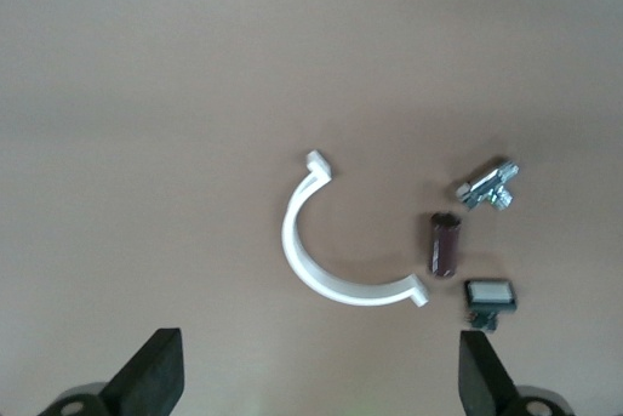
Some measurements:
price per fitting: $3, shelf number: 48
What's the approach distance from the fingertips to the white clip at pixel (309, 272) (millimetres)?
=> 318
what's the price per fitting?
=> each fitting costs $3.
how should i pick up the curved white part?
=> grip it gently across the band
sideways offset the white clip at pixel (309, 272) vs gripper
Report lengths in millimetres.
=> left: 33
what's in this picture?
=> a few small objects, including a white c-shaped piece, a shiny metal fitting and a dark cylinder, sit on a plain beige surface with two dark gripper fingers at the bottom edge.
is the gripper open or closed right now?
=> it's open, with a wide gap between the fingers.
